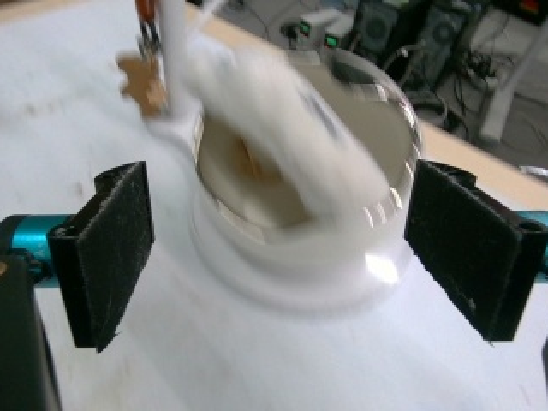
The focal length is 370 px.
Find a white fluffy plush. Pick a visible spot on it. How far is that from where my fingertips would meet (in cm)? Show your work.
Where the fingertips would meet: pixel (279, 226), depth ≈ 11.2 cm
White fluffy plush: pixel (254, 91), depth ≈ 15.3 cm
Forward = object depth − fingertip depth = 15.3 − 11.2 = 4.1 cm
Right of the fingertips ≈ -0.7 cm
Down from the fingertips ≈ -5.3 cm
Total distance = √(forward² + right² + down²) = √(4.1² + (-0.7)² + (-5.3)²) = 6.7 cm
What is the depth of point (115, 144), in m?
0.33
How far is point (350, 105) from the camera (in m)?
0.22
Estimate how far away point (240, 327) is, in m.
0.23
